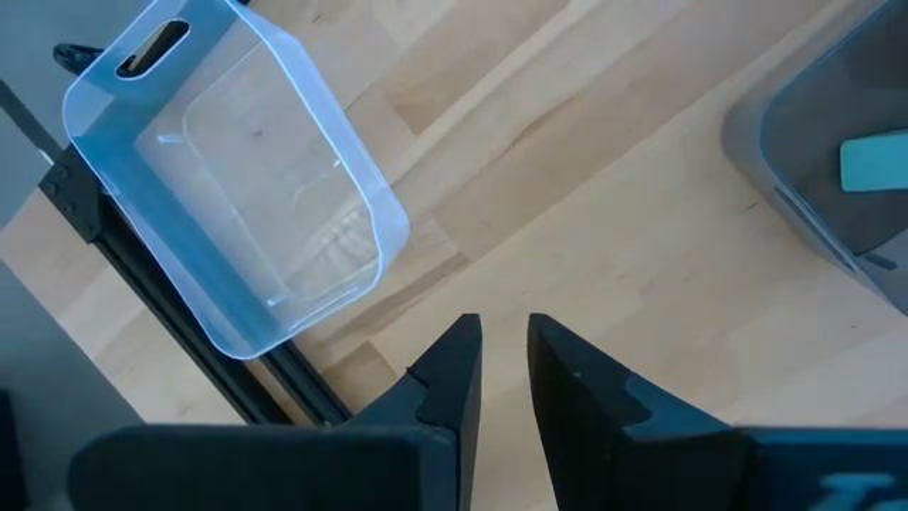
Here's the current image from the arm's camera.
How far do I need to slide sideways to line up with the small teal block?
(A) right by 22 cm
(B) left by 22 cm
A
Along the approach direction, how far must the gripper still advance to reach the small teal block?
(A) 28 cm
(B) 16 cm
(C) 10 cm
B
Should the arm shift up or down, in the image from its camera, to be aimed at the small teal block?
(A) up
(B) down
A
